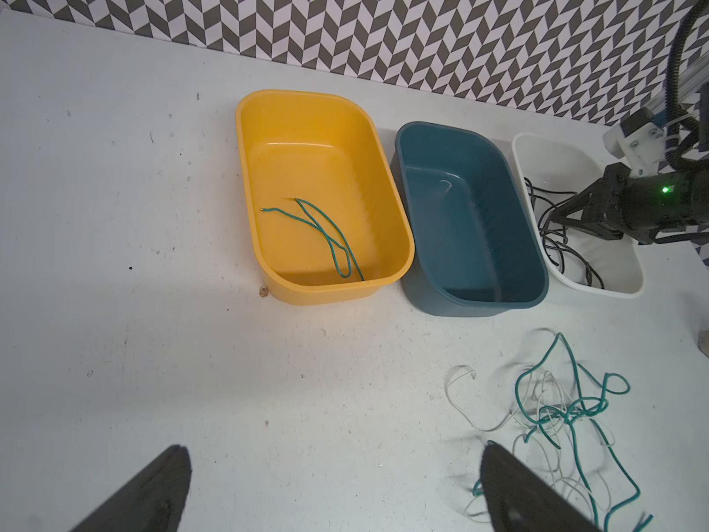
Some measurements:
Query: How far laterally do the gripper fingers have to travel to be aligned with the yellow tray near (312, 154)?
Result: The horizontal offset in the image from the tool tip to the yellow tray near (312, 154) is 1.6 cm to the left.
Query: Distance of the blue tray near (477, 272) from the gripper fingertips?
Result: Distance from the fingertips to the blue tray near (477, 272): 37.8 cm.
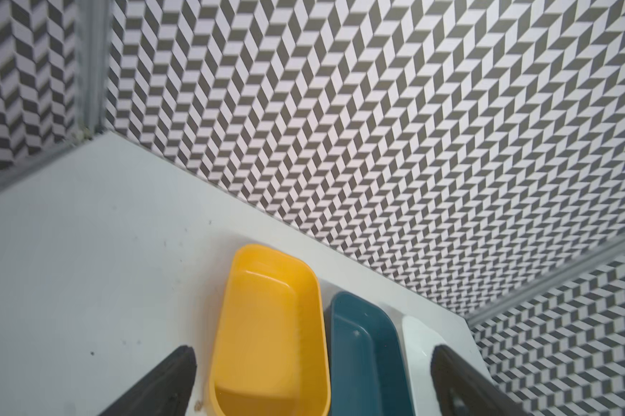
Query: How far laterally do the gripper fingers have to travel to be aligned with the blue tray near (370, 391)?
Result: The horizontal offset in the image from the tool tip to the blue tray near (370, 391) is 11.6 cm to the right.
Query: Distance of the yellow tray near (270, 363) from the gripper fingertips?
Result: Distance from the fingertips to the yellow tray near (270, 363): 33.2 cm.
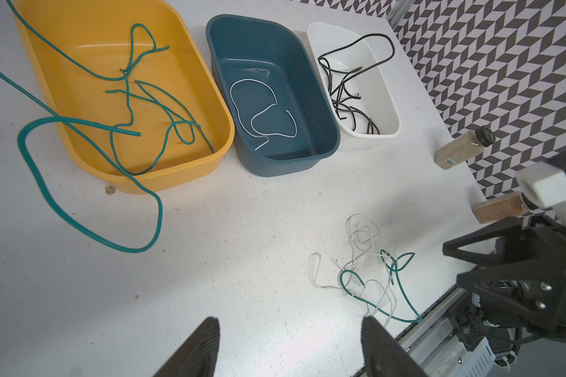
Query: How far laterally do the gripper fingers have to travel to be aligned with the yellow tray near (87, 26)?
Result: The horizontal offset in the image from the tool tip to the yellow tray is 26.7 cm to the left.
